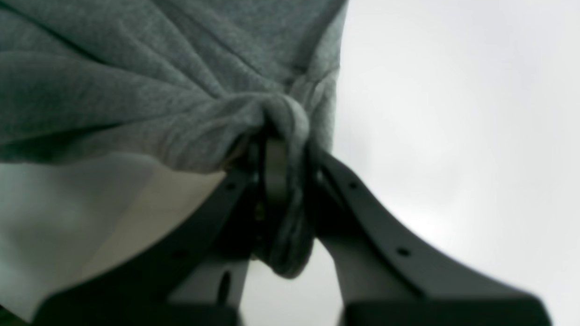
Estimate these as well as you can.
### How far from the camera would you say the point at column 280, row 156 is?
0.090m

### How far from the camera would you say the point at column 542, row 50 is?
0.206m

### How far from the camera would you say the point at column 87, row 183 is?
0.157m

